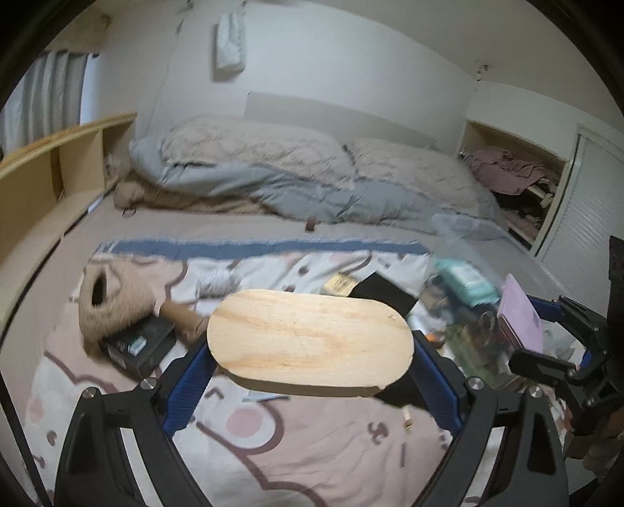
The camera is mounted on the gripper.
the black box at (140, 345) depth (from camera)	259 millimeters
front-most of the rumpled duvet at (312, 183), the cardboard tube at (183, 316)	the cardboard tube
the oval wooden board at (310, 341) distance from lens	94 millimeters
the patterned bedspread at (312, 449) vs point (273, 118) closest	the patterned bedspread at (312, 449)
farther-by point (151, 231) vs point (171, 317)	228 millimeters
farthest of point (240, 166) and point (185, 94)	point (185, 94)
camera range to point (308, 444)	243 millimeters
